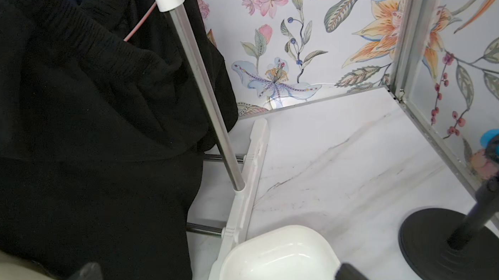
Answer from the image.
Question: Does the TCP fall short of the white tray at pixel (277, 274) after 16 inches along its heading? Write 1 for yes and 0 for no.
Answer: 0

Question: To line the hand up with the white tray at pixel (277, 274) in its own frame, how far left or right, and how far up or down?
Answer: 3.7 inches to the right; 10.0 inches down

